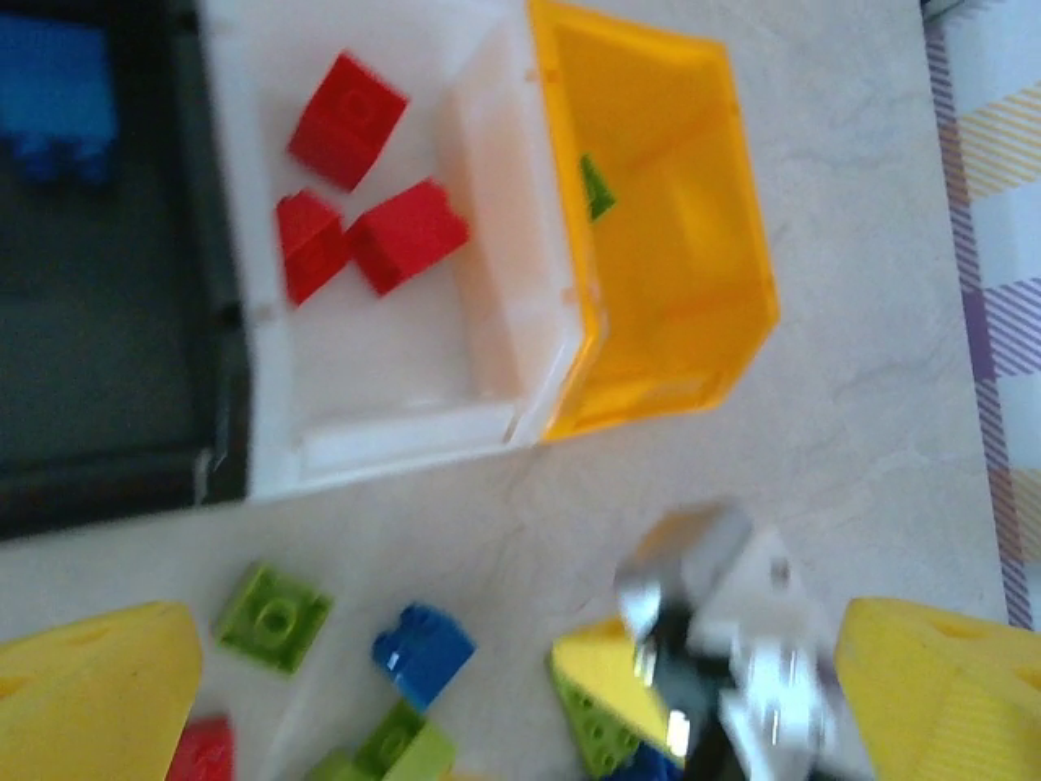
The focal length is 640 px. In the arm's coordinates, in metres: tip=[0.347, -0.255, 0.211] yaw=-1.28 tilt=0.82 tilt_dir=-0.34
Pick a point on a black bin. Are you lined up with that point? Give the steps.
Black bin: pixel (98, 358)
Where the gripper would land if it went straight down: (257, 556)
Error right in the image ≈ -0.060 m
Error up in the image ≈ 0.073 m
Image right, in the arm's axes = (cos(yaw), sin(yaw)) = (cos(-1.28), sin(-1.28)) = (0.287, -0.958)
Image up, in the arm's axes = (-sin(yaw), cos(yaw)) = (0.958, 0.287)
Move = error right × image right + error up × image up = -0.060 × (0.287, -0.958) + 0.073 × (0.958, 0.287) = (0.053, 0.078) m
Goal = tip + move = (0.347, -0.255) + (0.053, 0.078) = (0.400, -0.177) m
Length of the move = √(0.053² + 0.078²) = 0.094 m
Lined up (within 0.02 m)? 0.094 ≥ 0.02, so no
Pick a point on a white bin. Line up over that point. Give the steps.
White bin: pixel (391, 384)
Where the gripper would land if it went straight down: (257, 556)
Error right in the image ≈ 0.051 m
Error up in the image ≈ 0.073 m
Image right, in the arm's axes = (cos(yaw), sin(yaw)) = (cos(-1.28), sin(-1.28)) = (0.287, -0.958)
Image up, in the arm's axes = (-sin(yaw), cos(yaw)) = (0.958, 0.287)
Move = error right × image right + error up × image up = 0.051 × (0.287, -0.958) + 0.073 × (0.958, 0.287) = (0.085, -0.028) m
Goal = tip + move = (0.347, -0.255) + (0.085, -0.028) = (0.432, -0.283) m
Length of the move = √(0.085² + (-0.028)²) = 0.089 m
Already lined up (within 0.02 m)? 0.089 ≥ 0.02, so no
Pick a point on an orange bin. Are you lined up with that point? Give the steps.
Orange bin: pixel (685, 277)
Where the gripper would land if it went straight down: (257, 556)
Error right in the image ≈ 0.202 m
Error up in the image ≈ 0.140 m
Image right, in the arm's axes = (cos(yaw), sin(yaw)) = (cos(-1.28), sin(-1.28)) = (0.287, -0.958)
Image up, in the arm's axes = (-sin(yaw), cos(yaw)) = (0.958, 0.287)
Move = error right × image right + error up × image up = 0.202 × (0.287, -0.958) + 0.140 × (0.958, 0.287) = (0.192, -0.153) m
Goal = tip + move = (0.347, -0.255) + (0.192, -0.153) = (0.539, -0.408) m
Length of the move = √(0.192² + (-0.153)²) = 0.246 m
Lined up (within 0.02 m)? 0.246 ≥ 0.02, so no
